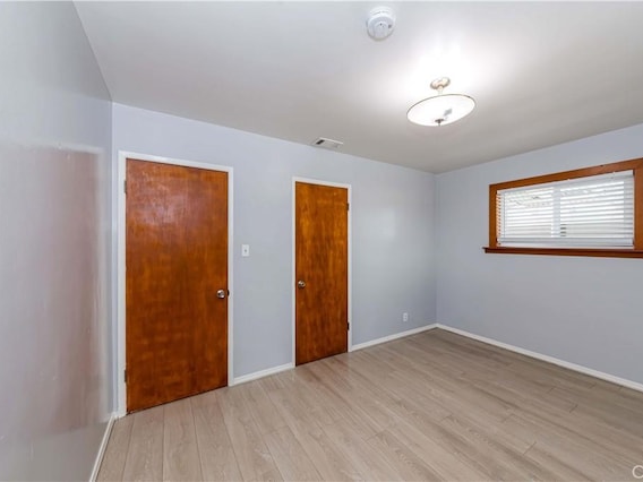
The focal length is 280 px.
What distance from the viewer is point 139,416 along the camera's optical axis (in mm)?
2238

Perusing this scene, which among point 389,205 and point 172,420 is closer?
point 172,420

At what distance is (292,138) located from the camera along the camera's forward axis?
2.93 metres

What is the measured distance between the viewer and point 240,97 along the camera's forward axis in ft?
6.96

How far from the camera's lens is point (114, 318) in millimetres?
2204

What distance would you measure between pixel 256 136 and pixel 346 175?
46.6 inches

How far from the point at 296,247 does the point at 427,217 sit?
234 cm

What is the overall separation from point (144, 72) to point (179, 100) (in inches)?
12.8

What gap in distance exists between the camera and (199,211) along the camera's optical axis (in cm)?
252

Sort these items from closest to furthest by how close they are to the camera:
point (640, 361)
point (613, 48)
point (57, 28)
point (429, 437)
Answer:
1. point (57, 28)
2. point (613, 48)
3. point (429, 437)
4. point (640, 361)

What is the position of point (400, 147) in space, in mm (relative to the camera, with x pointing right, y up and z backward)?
(920, 1080, -3171)

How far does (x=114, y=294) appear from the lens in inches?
86.9

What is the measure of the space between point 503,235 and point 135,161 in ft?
13.4

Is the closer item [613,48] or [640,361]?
[613,48]

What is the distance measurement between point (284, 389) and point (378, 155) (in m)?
2.83

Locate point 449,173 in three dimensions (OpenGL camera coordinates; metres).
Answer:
(1.98, 1.03, -4.16)

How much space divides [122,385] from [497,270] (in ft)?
13.5

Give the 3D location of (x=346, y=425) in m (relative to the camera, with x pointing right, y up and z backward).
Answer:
(0.20, -1.39, -2.08)

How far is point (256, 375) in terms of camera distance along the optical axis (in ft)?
9.21

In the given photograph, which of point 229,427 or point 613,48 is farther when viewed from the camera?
point 229,427

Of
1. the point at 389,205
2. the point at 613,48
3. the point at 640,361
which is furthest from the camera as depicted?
the point at 389,205

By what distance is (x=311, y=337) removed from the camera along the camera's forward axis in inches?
125

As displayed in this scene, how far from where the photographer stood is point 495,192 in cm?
357
